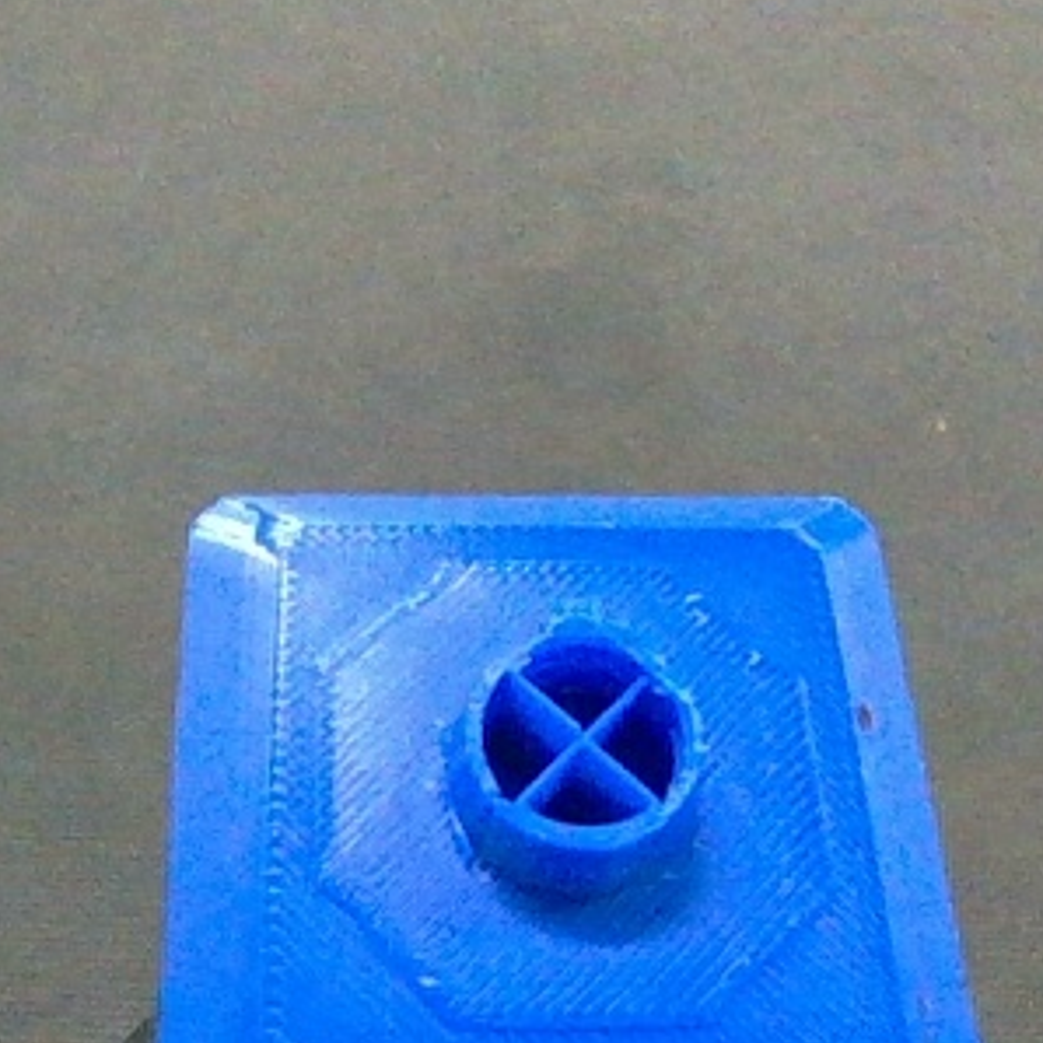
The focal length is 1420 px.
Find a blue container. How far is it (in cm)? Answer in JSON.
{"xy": [568, 992], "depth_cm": 7.1}
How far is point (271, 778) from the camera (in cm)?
7.6
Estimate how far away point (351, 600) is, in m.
0.082
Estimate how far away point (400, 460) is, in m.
0.456
